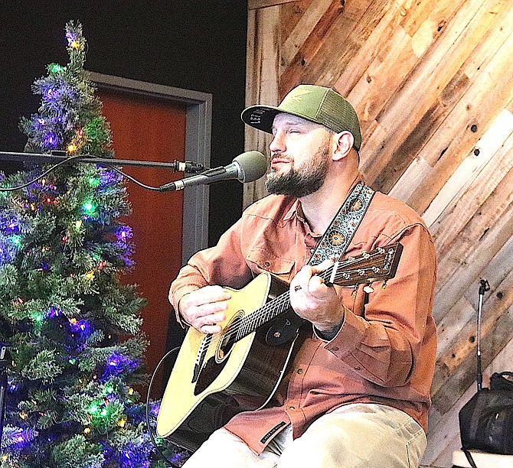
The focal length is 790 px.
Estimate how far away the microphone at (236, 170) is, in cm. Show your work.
Edge pixels: (161, 191), (260, 152)
Actual span parallel to the image plane: about 26.4 cm
Span in pixels = sqrt((260 - 161)^2 + (191 - 152)^2) = 106 px
Distance from the camera = focal length * actual span / span in pixels = 790 * 26.4 / 106 = 196.8 cm
